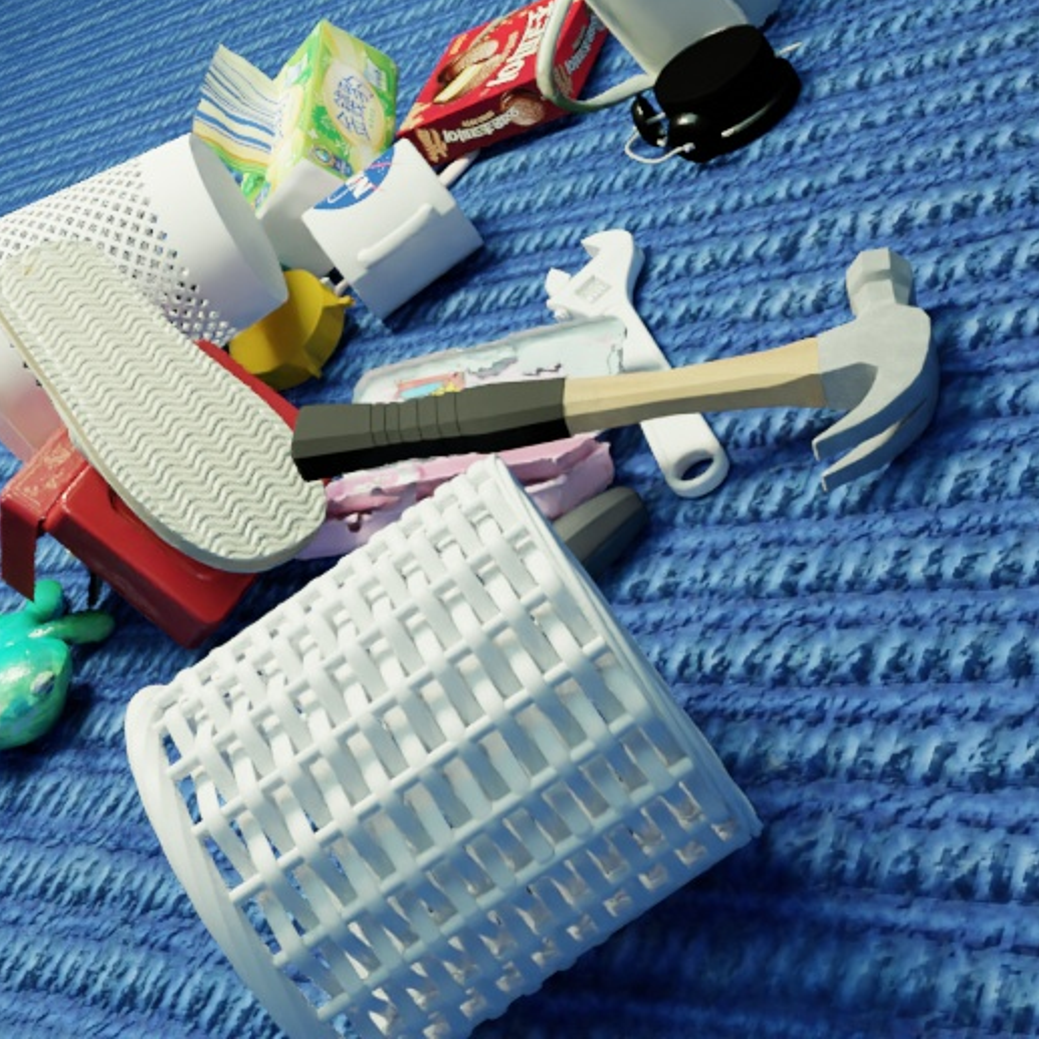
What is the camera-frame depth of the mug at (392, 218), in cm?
126.2
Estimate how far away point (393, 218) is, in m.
1.364
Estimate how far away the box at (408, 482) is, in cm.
105.0
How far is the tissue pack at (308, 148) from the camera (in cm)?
140.5
